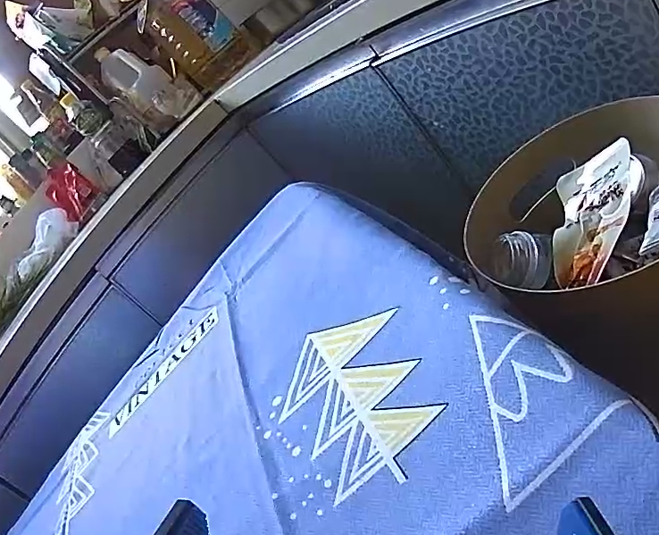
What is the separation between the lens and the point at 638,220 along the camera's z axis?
295 mm

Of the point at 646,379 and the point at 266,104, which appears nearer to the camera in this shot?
the point at 646,379

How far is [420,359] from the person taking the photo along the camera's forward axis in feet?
0.892

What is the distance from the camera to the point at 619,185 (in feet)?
1.010

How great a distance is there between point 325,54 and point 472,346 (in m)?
0.560

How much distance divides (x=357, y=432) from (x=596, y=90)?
1.410ft

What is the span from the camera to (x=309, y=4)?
1150 millimetres

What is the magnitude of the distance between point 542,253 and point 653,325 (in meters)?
0.094

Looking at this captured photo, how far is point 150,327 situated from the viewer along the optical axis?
907 millimetres

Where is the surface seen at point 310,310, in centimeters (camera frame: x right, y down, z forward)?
(-1.4, 3.0, 38.7)

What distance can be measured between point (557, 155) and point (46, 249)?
112.2cm

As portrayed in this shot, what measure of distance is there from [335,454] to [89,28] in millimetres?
1288

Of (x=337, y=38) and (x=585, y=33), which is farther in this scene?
(x=337, y=38)

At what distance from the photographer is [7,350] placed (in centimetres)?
77.3

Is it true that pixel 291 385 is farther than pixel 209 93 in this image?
No

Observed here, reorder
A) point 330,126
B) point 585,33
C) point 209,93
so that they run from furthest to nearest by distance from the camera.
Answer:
point 209,93 → point 330,126 → point 585,33

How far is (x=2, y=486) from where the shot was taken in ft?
2.445

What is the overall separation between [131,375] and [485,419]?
46.7cm

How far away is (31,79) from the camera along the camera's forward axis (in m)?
1.262

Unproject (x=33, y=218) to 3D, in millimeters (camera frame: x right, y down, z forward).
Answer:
(-730, -147, 1219)

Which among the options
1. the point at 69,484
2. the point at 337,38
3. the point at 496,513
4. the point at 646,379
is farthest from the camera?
the point at 337,38

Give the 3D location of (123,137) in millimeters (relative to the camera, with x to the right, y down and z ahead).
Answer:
(-483, -316, 1209)

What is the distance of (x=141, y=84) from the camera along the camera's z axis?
117.8cm
